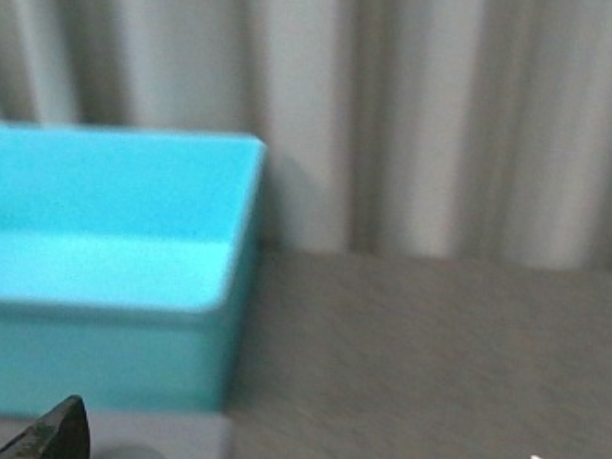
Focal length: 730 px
Question: The point at [467, 391] is how far from the camera, in mm? Answer in JSON.
Answer: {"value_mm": 489}

Question: Between the point at [467, 391] and the point at [274, 338], what's the distance, in mm? Answer in JSON.
Answer: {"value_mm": 142}

Question: I'd like to know the distance between the point at [263, 349] and the point at [282, 230]. Give it in mm. Answer in JSON.
Answer: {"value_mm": 154}

Question: Which lies at a shorter distance from the camera: the point at [326, 439] or the point at [592, 85]? Answer in JSON.
Answer: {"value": "point at [326, 439]"}

Question: Find the depth of the point at [282, 230]. Give it in mm. Answer in JSON.
Answer: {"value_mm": 652}

Question: Range to the point at [197, 78], in mm? Answer in JSON.
Answer: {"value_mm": 596}

Question: Tell me if the point at [263, 349] is beyond 200mm from the camera. Answer in JSON.
Answer: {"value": true}

Question: depth of the point at [274, 338]
Give it in mm. Answer in JSON.
Answer: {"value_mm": 534}

